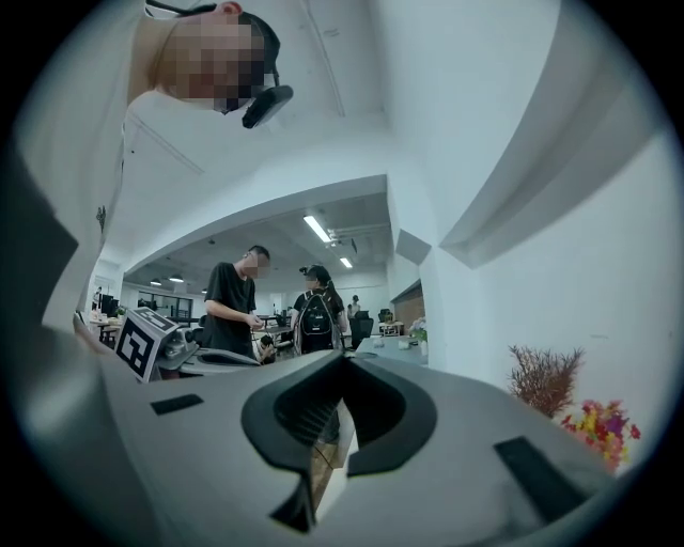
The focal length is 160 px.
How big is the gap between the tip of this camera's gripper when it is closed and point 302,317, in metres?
1.199

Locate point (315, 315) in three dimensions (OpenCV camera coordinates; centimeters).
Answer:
(-21.7, 34.0, 121.8)

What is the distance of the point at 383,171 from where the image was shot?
1.067 metres

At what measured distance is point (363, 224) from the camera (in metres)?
3.312

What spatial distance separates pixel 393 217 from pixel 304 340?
113.6cm

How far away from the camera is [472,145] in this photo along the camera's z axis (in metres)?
0.316

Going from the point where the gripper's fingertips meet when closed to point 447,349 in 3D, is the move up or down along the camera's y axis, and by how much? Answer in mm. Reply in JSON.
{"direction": "down", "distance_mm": 321}

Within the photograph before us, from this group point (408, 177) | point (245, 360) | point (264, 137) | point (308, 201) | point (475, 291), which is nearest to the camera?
point (245, 360)

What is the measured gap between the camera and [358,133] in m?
1.218

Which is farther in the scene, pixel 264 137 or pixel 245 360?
pixel 264 137

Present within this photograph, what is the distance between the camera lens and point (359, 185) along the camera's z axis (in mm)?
1180

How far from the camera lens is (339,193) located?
126.8 cm

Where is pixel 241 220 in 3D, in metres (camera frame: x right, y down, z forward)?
(-1.104, -0.554, 1.520)

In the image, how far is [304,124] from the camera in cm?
144.9

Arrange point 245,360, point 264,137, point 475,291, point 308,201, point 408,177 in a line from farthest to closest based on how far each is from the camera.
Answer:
point 264,137 → point 308,201 → point 408,177 → point 475,291 → point 245,360

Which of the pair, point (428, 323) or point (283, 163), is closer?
point (428, 323)

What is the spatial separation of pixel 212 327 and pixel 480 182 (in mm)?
1601

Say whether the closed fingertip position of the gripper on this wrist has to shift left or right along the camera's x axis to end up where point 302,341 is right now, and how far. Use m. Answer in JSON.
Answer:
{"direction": "left", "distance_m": 0.310}

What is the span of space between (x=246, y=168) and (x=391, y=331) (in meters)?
4.223

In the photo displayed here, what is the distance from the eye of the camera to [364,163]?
1.119 meters

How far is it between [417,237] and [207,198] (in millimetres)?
2469

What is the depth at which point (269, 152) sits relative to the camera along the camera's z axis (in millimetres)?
1470

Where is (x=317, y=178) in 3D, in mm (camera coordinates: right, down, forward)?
(-210, -758, 1195)

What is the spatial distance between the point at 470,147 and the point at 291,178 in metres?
1.345

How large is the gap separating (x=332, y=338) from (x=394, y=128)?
5.874ft

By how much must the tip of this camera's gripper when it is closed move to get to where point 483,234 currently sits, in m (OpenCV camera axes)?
(0.617, -0.217, 0.458)

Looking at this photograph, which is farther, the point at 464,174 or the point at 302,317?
the point at 302,317
